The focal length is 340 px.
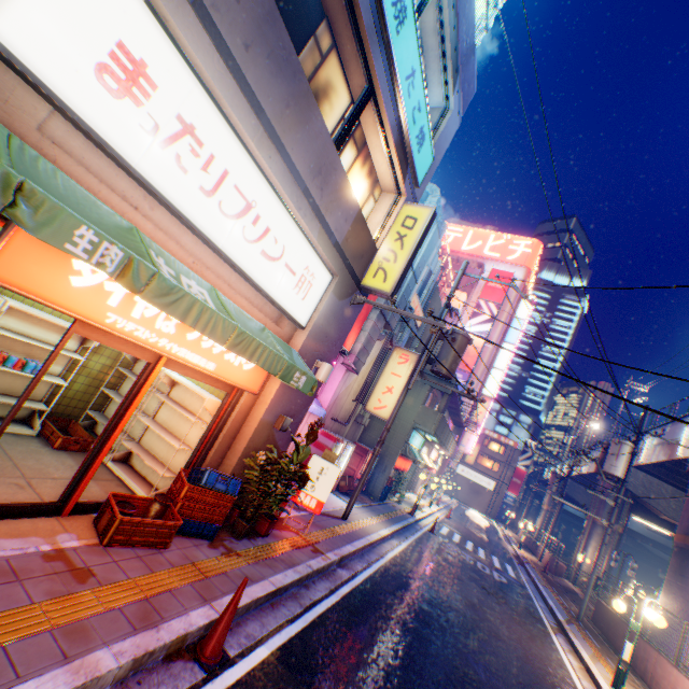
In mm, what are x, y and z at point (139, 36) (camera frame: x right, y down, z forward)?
(-1944, -2924, 3266)

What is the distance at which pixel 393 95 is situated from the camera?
679cm

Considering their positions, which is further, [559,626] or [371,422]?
[371,422]

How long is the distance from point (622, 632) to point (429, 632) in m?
11.0

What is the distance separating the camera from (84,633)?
124 inches

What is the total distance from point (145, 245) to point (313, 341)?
4.21 meters

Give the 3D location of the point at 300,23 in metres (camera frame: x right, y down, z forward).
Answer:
(-0.67, -4.93, 5.28)

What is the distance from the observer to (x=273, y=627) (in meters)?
4.84

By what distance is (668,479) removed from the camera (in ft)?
75.6

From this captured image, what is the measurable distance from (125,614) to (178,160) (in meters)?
4.92

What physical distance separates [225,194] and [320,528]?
324 inches

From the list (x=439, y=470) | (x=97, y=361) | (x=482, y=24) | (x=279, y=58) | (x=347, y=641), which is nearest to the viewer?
(x=279, y=58)

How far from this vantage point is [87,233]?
2740mm

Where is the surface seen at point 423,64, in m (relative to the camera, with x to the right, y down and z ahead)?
(1.94, -6.88, 8.45)

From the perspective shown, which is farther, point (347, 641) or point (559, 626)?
point (559, 626)

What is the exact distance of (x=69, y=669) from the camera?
2797 millimetres

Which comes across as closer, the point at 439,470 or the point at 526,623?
the point at 526,623

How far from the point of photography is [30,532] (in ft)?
13.0

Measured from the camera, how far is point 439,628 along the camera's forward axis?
750cm

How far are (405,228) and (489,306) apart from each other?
35726 millimetres

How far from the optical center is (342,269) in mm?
7410

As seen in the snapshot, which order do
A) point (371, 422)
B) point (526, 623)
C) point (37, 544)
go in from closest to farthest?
point (37, 544) < point (526, 623) < point (371, 422)

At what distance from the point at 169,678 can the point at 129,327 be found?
3.70 m
